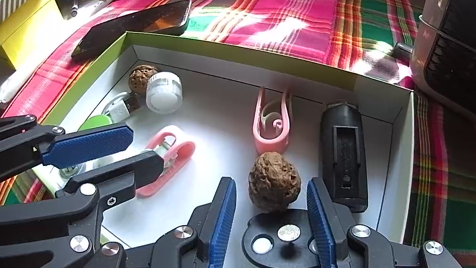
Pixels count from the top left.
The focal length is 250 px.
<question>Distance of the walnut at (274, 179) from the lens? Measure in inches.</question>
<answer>Around 4.5 in</answer>
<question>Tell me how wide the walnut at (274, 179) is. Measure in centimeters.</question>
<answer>Around 2.6 cm</answer>
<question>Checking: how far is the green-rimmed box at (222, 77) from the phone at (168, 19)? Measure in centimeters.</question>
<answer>Around 12.5 cm</answer>
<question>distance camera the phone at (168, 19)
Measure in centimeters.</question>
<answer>Around 24.8 cm</answer>
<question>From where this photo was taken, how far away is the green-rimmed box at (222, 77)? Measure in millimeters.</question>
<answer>Around 192 mm</answer>
